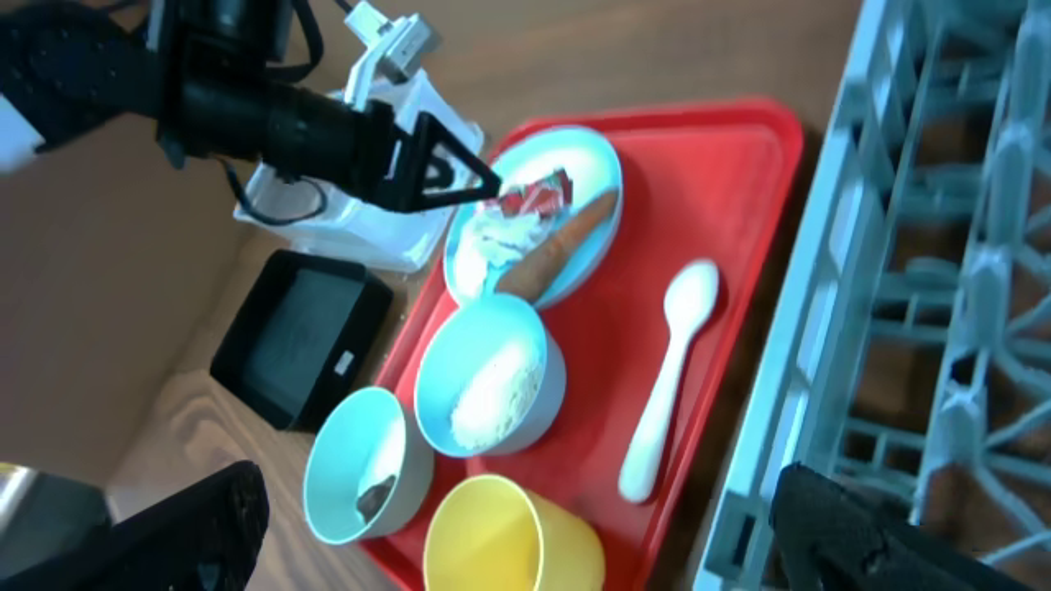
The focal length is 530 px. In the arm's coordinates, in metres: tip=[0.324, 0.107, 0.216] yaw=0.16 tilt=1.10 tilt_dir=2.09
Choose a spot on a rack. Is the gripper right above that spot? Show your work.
Rack: at (936, 281)
Where the gripper would land: (745, 561)
Offset right in the picture ≈ 0.099 m
Offset up in the picture ≈ 0.119 m
Picture right, in the arm's axes = (cos(yaw), sin(yaw)) = (cos(0.16), sin(0.16)) = (0.987, 0.159)
Picture up, in the arm's axes = (-sin(yaw), cos(yaw)) = (-0.159, 0.987)
Move = offset right × picture right + offset up × picture up = 0.099 × (0.987, 0.159) + 0.119 × (-0.159, 0.987) = (0.079, 0.133) m
Goal = tip + move = (0.324, 0.107) + (0.079, 0.133) = (0.403, 0.240) m
Length of the move = √(0.079² + 0.133²) = 0.155 m
Lined up (within 0.02 m)? 0.155 ≥ 0.02, so no
